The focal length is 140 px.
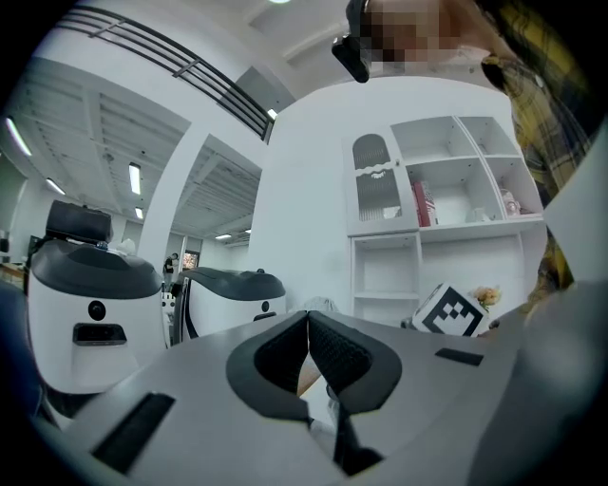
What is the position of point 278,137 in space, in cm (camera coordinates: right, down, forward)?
(-36.4, -148.3, 174.2)

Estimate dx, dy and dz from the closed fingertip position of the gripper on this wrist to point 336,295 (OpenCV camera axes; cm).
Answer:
(18.9, 27.7, 72.5)

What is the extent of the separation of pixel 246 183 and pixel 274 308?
2.426 meters

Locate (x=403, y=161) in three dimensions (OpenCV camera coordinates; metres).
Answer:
(0.451, -0.368, 0.530)

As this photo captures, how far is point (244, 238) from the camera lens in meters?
5.397

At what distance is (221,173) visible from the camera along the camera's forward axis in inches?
83.06

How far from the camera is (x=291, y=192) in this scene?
1.285 metres

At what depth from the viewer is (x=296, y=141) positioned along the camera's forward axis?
57.02 inches

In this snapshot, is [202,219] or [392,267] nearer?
[392,267]

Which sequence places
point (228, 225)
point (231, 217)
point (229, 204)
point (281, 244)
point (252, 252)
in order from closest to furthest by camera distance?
point (281, 244) → point (252, 252) → point (229, 204) → point (231, 217) → point (228, 225)

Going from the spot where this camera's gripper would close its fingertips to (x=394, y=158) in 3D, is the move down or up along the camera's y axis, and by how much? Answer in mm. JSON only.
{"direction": "up", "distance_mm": 446}

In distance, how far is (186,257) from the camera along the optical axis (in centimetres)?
534.7

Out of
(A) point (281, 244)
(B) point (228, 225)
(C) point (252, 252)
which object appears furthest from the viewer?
(B) point (228, 225)

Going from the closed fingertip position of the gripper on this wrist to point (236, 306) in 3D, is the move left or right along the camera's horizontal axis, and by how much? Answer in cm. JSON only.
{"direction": "left", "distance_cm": 29.0}

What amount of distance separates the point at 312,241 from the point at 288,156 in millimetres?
1085

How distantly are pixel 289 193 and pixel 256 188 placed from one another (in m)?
1.632

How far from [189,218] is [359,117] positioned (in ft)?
17.405

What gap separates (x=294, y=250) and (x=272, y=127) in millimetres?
2423

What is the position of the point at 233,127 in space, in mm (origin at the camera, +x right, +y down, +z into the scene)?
(-841, -1351, 1319)

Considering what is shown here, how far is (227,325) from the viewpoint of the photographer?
0.491m

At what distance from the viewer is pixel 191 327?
19.33 inches

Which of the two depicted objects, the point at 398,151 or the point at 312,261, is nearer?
the point at 398,151

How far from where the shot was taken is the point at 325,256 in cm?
94.5

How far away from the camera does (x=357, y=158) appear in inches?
26.36

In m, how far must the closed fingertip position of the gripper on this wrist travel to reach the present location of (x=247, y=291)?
0.569

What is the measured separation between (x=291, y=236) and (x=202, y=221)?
463.5 cm

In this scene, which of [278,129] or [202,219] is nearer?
[278,129]
